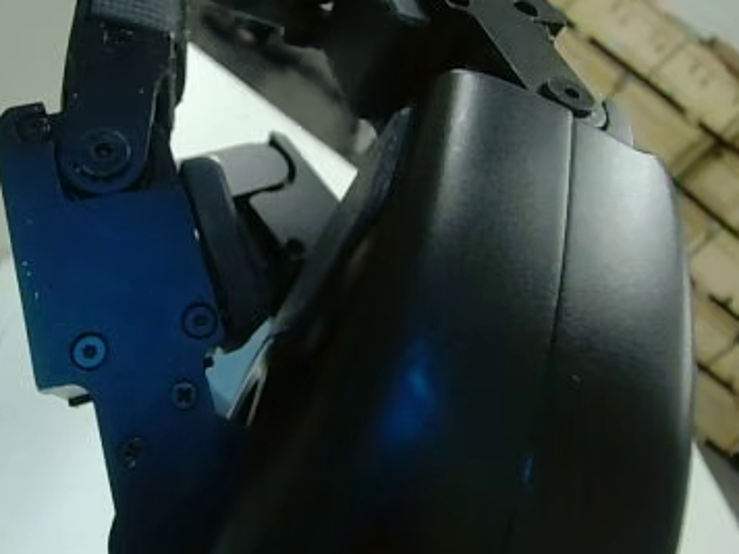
[INFO] camera proximity the spot at x=44, y=235 vs the spot at x=9, y=285: the spot at x=44, y=235
[INFO] range to the spot at x=125, y=393: 6.9 cm
[INFO] the spot at x=183, y=264 depth from viewpoint: 7.2 cm
[INFO] sensor-to-spot at x=61, y=237 distance: 6.9 cm
[INFO] viewer distance to the spot at x=422, y=519: 5.5 cm
[INFO] 3D distance between the spot at x=422, y=519 and the spot at x=9, y=285: 23.2 cm
[INFO] viewer distance to the spot at x=119, y=229: 7.1 cm
